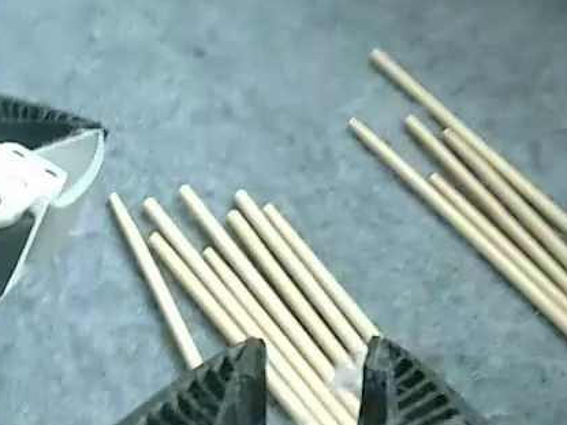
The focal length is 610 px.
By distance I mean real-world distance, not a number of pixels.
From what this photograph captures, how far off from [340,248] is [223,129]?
0.289 ft

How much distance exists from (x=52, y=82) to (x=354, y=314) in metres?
0.200

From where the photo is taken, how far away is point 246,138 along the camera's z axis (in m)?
0.307

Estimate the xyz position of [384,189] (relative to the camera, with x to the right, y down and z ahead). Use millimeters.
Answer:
(48, -11, 290)

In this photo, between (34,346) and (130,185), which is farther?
(130,185)

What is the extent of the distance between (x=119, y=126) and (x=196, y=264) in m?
0.091

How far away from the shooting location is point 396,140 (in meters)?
0.307

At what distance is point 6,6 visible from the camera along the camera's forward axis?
360 millimetres

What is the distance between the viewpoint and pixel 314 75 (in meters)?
0.332

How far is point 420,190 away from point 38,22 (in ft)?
0.756

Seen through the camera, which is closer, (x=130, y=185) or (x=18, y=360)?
(x=18, y=360)

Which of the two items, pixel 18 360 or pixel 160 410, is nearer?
pixel 160 410

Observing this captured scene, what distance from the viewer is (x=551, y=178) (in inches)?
11.62

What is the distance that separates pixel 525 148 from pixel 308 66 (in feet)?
0.396

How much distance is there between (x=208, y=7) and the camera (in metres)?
0.362

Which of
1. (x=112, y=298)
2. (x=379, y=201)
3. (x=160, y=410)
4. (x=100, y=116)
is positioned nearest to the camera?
(x=160, y=410)

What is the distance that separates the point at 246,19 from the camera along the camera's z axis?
0.356 meters

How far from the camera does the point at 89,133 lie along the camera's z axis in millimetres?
220

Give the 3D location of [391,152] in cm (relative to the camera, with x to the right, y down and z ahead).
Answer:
(5.2, -2.9, 29.7)

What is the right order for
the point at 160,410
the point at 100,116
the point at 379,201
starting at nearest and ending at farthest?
the point at 160,410 → the point at 379,201 → the point at 100,116

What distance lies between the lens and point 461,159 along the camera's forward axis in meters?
0.300

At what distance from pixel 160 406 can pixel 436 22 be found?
1.022ft

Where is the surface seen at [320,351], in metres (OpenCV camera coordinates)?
(0.015, 0.056, 0.244)
